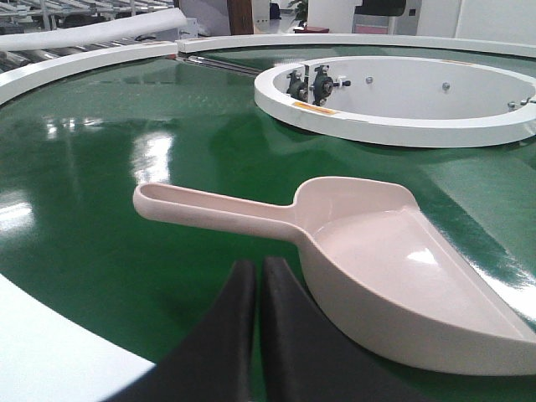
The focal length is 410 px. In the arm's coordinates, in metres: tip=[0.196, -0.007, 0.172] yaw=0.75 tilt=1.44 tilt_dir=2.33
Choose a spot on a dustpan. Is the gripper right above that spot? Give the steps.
Dustpan: at (377, 260)
Going straight down, the gripper lands at: (256, 288)
Offset right in the picture: about 0.111 m
Offset up in the picture: about 0.201 m
Picture right, in the arm's axes = (cos(yaw), sin(yaw)) = (cos(0.75), sin(0.75)) = (0.732, 0.682)
Picture up, in the arm's axes = (-sin(yaw), cos(yaw)) = (-0.682, 0.732)
Move = offset right * picture right + offset up * picture up = 0.111 * (0.732, 0.682) + 0.201 * (-0.682, 0.732) = (-0.056, 0.223) m
Goal = tip + move = (0.196, -0.007) + (-0.056, 0.223) = (0.140, 0.216) m
Length of the move = sqrt((-0.056)^2 + 0.223^2) = 0.230 m
Lined up (within 0.02 m)? 0.230 >= 0.02, so no
